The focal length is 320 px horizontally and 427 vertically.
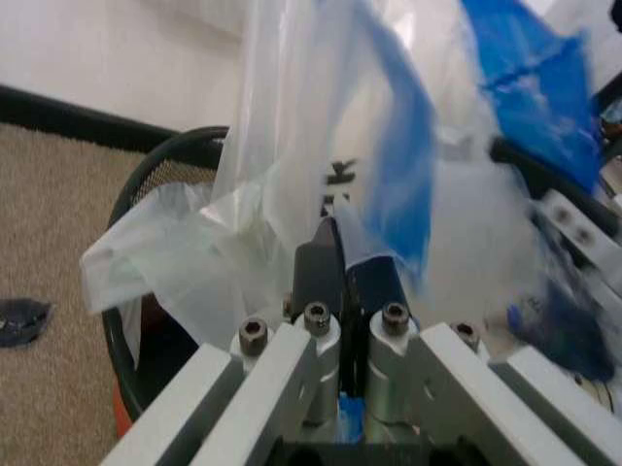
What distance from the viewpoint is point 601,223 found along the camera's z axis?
138 mm

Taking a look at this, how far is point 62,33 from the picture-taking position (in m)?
0.386

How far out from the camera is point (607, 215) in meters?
0.138

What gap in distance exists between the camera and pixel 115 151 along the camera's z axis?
1.700ft

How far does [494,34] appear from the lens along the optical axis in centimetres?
16.8

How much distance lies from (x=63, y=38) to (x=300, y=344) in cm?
48.1

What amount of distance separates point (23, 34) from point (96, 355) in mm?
307

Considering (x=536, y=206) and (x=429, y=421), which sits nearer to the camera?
(x=429, y=421)

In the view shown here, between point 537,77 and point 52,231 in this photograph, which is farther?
point 52,231

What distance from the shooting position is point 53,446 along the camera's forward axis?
340 mm

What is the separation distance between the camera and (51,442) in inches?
13.41

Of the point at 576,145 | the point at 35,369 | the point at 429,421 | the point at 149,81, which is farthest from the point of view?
the point at 149,81

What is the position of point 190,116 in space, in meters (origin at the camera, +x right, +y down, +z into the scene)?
(-0.191, -0.145, 0.509)

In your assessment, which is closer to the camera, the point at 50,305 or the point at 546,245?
the point at 546,245

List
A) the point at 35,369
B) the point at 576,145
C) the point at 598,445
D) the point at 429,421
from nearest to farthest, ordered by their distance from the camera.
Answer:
1. the point at 598,445
2. the point at 429,421
3. the point at 576,145
4. the point at 35,369

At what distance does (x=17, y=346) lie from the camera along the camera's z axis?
360 millimetres

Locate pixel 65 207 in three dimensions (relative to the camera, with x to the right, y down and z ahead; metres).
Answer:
(-0.350, -0.031, 0.449)

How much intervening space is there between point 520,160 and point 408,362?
0.128m

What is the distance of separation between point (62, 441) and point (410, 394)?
0.421m

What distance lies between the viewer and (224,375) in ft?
0.240

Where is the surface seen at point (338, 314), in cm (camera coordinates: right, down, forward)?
(0.9, 1.7, 9.3)

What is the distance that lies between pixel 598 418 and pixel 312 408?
63 millimetres

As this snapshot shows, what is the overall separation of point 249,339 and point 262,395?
22 mm
